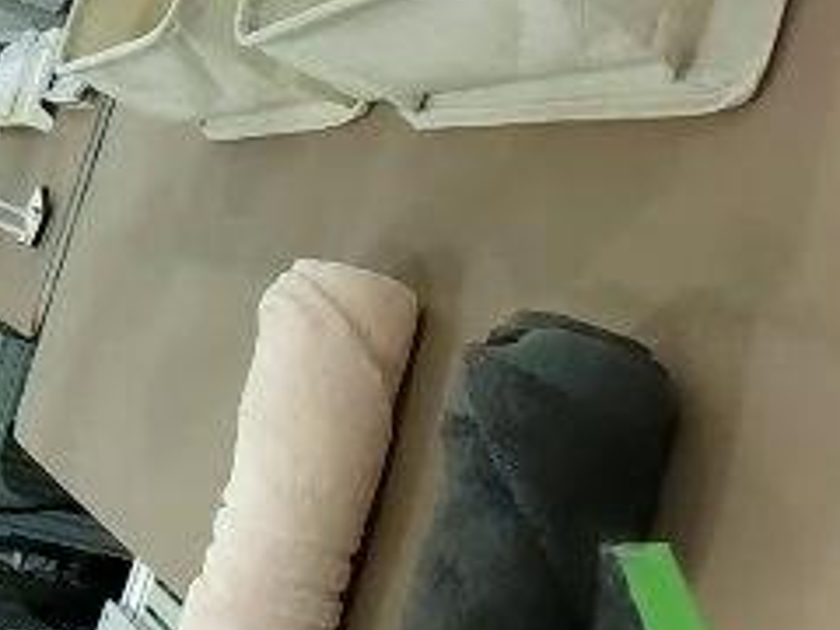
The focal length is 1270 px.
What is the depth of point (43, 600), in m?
2.537
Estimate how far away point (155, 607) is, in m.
1.146
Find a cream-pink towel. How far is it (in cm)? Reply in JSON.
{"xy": [302, 474], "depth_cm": 59.3}
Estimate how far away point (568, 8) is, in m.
0.440
